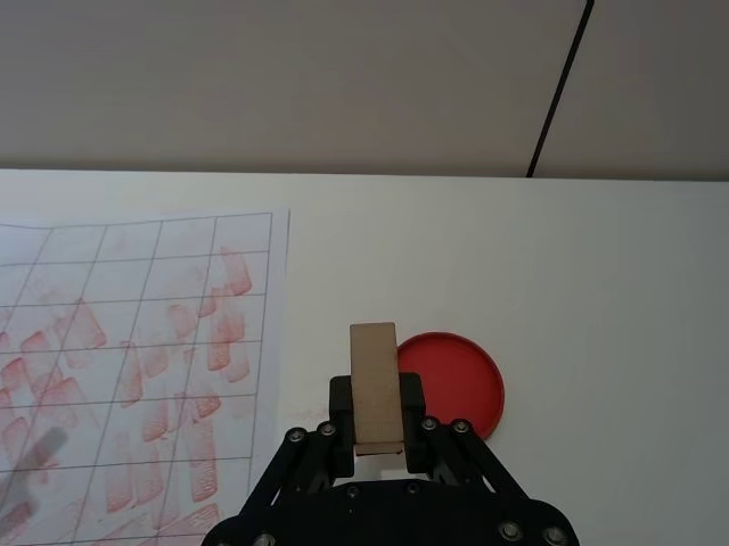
In terms of depth, which comes first from the camera: the red ink-pad dish at (460,380) or the stamp at (374,383)? The closer one is the stamp.
Is the camera closer to the point at (538,485) than to the point at (566,83)? yes
Is it the point at (109,496) or the point at (658,145) that's farther from the camera? The point at (658,145) is farther.
Depth to the point at (183,370), please. That's 258 mm.
Is the gap between the camera and the point at (705,188) smaller than 200 mm? no
So how far away from us is the point at (676,283) in this picture? It's about 291 mm away.
I want to know how far the stamp at (374,383) is from the red ink-pad dish at (460,380). roughly 97 mm
